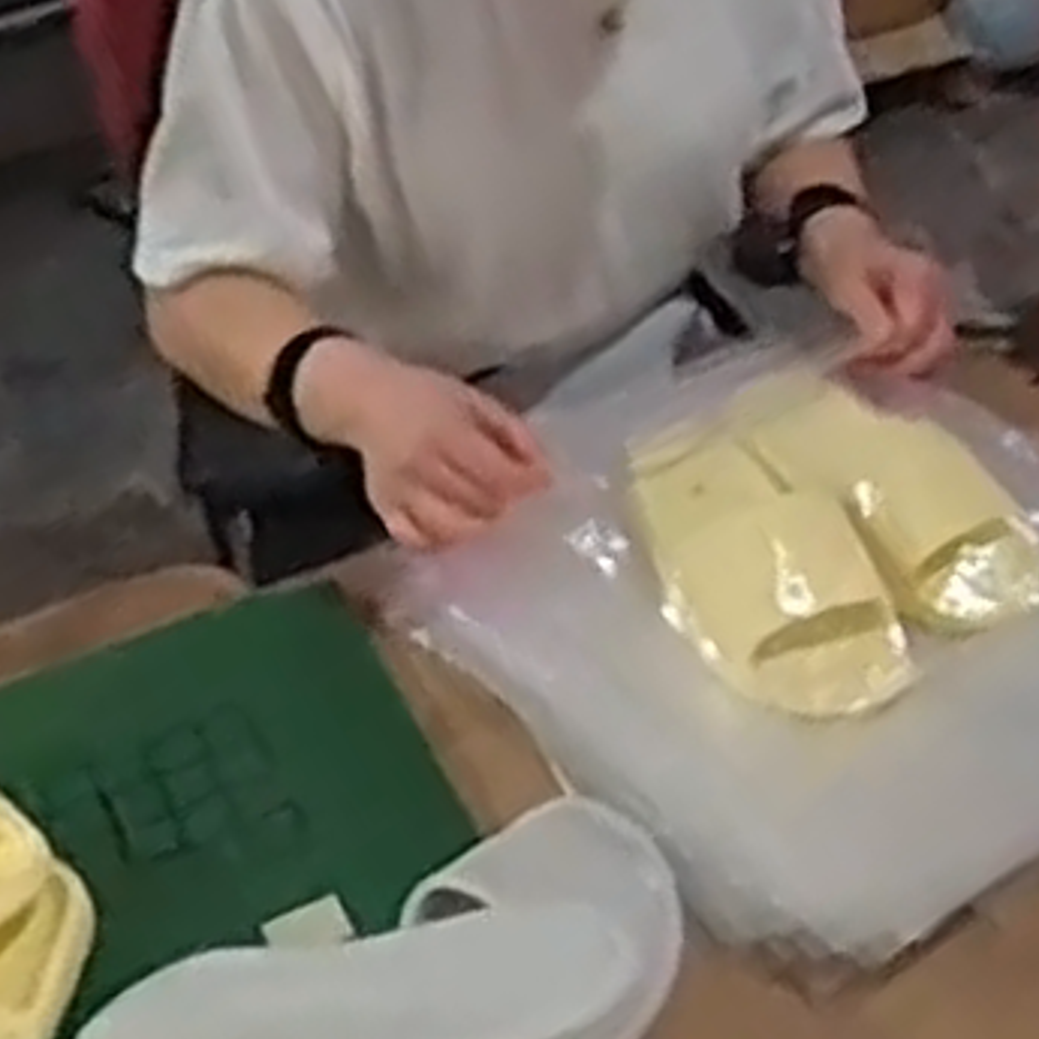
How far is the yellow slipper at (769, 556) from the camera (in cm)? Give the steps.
Opposite edges: (684, 430), (834, 720)
True size across the line of sight ~ 17.9 cm
Size in the image = sqrt((834 - 684)**2 + (720 - 430)**2) = 326 px
Focal length ~ 2040 px
Distance from the camera = focal length * true size / size in the image = 2040 * 17.9 / 326 = 112.0 cm
